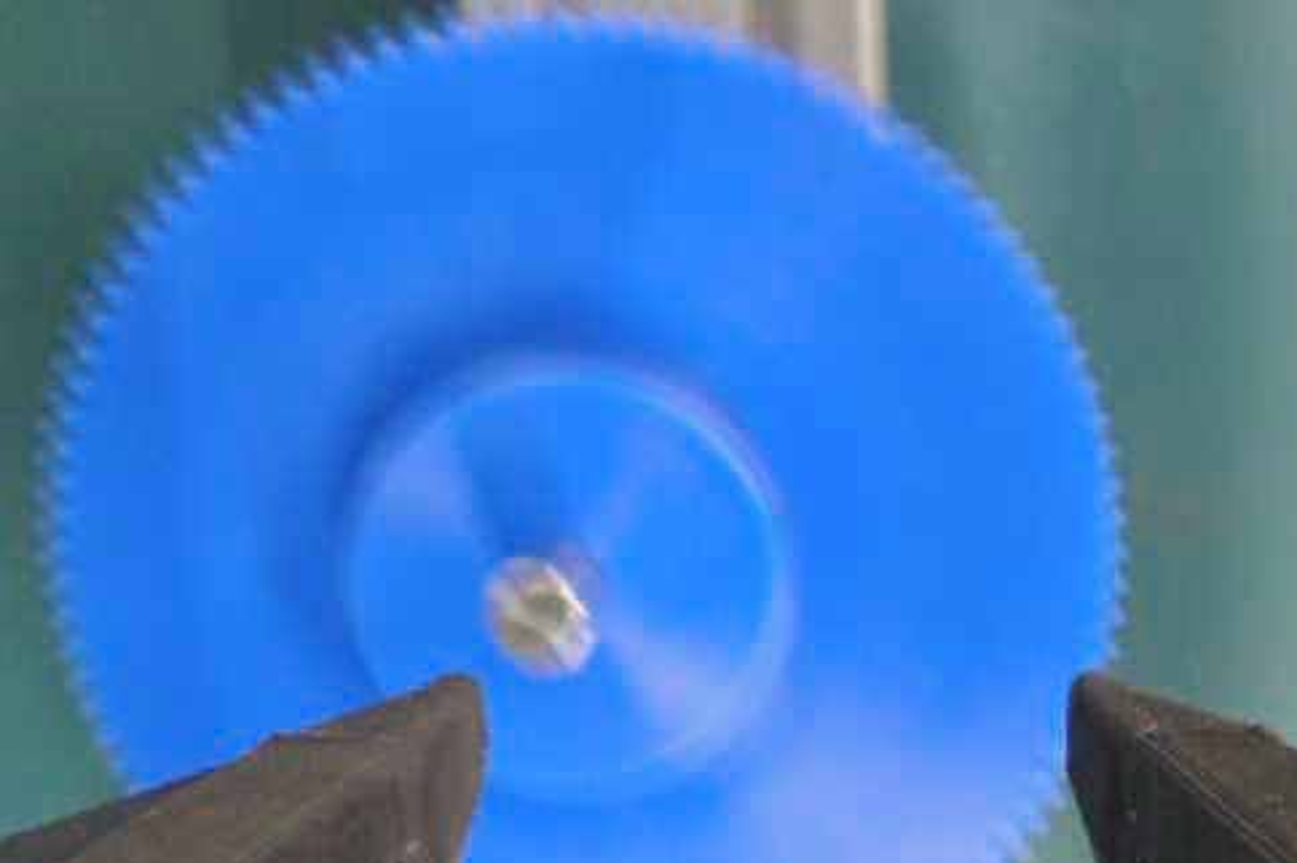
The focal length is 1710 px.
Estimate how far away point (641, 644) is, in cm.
24.0
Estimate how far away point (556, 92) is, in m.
0.232
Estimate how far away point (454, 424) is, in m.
0.235
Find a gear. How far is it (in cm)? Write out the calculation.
Pixel: (807, 513)
Edges: (178, 189), (1025, 854)
Apparent size = √((1025 − 178)² + (854 − 189)²) = 1077 px
Real size ≈ 15.5 cm
Distance = focal length × real size / apparent size = 1710 × 15.5 / 1077 = 24.6 cm
